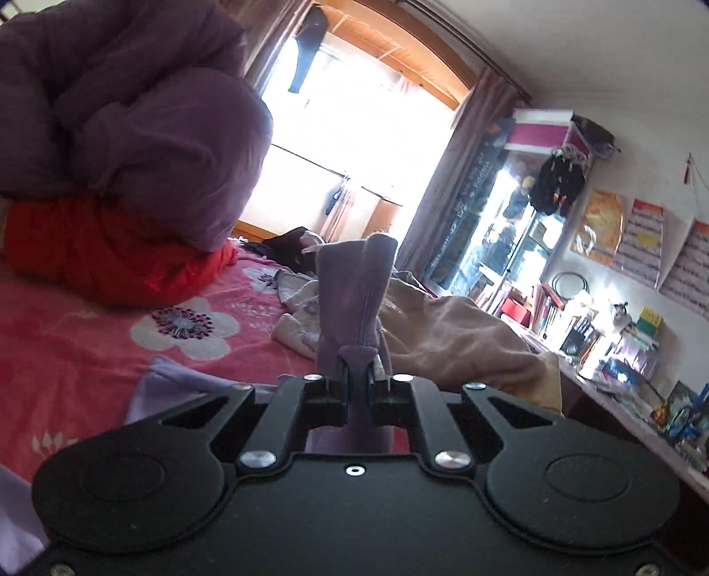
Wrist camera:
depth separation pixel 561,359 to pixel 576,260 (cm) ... 42.8
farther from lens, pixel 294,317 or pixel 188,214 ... pixel 294,317
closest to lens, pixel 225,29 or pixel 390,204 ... pixel 225,29
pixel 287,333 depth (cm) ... 64.2
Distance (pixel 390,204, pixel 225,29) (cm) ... 310.4
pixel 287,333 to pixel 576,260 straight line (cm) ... 193.0
